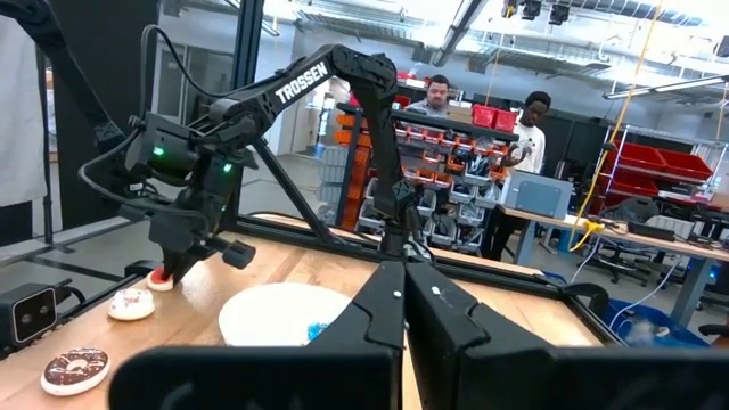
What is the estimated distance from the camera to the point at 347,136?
263.6 cm

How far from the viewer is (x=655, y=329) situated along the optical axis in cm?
218.9

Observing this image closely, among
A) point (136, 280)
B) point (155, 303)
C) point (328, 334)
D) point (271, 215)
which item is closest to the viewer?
point (328, 334)

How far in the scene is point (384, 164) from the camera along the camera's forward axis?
2.331 feet

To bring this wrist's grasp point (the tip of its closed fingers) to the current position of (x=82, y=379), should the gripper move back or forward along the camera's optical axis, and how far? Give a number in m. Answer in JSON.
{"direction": "forward", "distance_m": 0.209}

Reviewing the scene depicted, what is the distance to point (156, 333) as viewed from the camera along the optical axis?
417 millimetres

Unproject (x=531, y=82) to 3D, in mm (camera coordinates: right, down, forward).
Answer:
(2056, -1545, 4583)

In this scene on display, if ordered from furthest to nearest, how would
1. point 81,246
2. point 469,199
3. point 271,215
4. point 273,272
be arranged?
point 81,246
point 469,199
point 271,215
point 273,272

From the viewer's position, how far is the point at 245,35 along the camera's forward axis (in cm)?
69.6

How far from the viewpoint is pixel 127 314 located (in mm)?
425

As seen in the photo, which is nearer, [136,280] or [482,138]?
[136,280]

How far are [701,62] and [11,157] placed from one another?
20.023ft

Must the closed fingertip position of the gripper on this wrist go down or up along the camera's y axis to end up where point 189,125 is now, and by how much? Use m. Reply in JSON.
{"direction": "up", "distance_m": 0.124}

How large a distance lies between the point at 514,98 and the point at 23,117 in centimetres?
466.6

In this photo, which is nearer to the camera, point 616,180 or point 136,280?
point 136,280

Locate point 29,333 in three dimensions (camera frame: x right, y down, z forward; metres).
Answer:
(-0.330, 0.124, 0.359)

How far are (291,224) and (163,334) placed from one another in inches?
17.45

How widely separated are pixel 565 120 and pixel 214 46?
4.208 metres

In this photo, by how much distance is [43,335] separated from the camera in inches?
14.88

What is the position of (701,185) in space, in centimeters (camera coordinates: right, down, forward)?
(312.3, -20.2, 341.8)

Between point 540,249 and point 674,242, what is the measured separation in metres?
1.440

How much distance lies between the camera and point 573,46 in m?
4.370

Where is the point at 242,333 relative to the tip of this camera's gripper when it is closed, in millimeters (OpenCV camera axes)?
(-156, 130, 324)

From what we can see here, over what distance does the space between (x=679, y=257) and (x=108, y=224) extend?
15.807 ft

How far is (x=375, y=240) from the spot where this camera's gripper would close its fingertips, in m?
0.741

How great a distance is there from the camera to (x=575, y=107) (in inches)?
178.13

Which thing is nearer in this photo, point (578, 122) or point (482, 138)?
point (482, 138)
